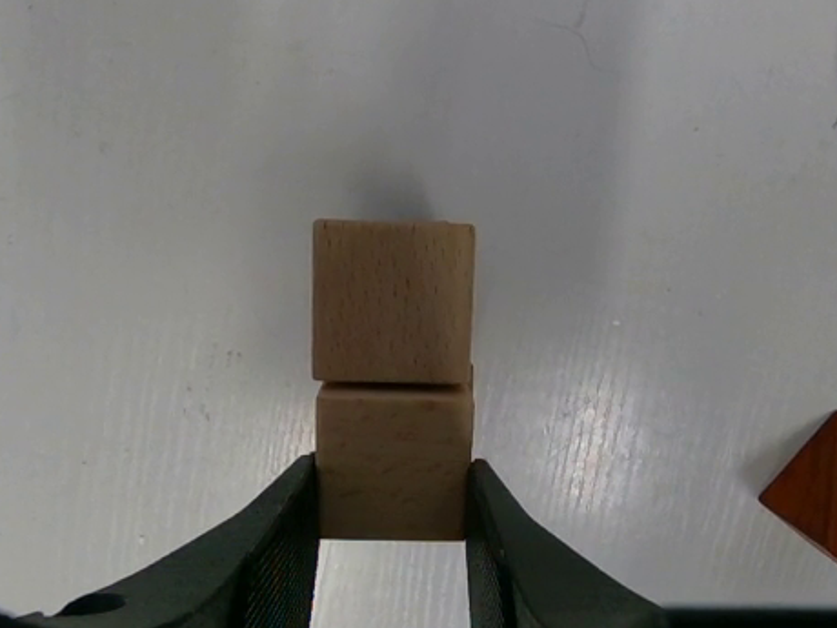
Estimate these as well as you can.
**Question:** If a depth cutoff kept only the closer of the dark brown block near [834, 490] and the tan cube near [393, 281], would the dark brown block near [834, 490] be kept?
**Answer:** no

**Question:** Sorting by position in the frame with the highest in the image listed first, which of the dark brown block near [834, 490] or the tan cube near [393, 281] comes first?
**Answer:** the tan cube

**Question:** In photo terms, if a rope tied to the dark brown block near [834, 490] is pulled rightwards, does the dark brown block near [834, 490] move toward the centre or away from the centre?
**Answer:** away from the centre

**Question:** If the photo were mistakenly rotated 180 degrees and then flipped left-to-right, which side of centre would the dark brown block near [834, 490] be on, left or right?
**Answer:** right

